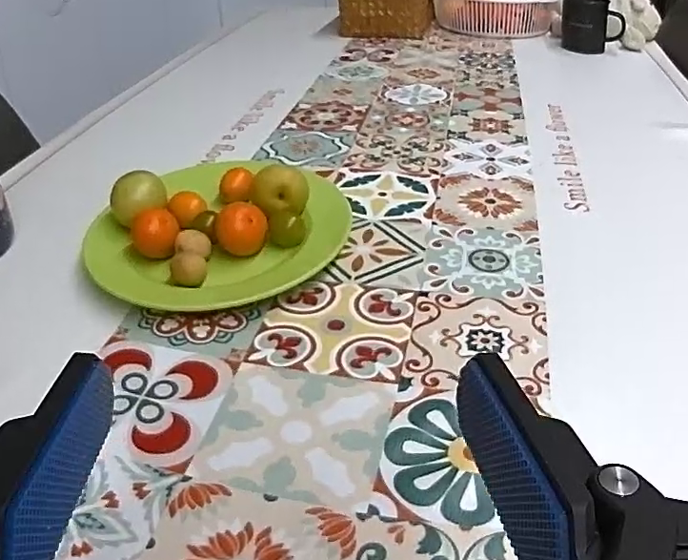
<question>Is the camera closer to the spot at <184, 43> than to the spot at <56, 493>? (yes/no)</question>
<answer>no</answer>
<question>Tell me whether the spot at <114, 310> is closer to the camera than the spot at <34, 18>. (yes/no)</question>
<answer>yes</answer>
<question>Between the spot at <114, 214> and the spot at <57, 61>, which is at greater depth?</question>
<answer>the spot at <57, 61></answer>
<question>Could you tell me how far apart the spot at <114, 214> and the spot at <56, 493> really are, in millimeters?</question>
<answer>around 409 mm</answer>
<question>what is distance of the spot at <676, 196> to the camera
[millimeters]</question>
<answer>around 510 mm</answer>
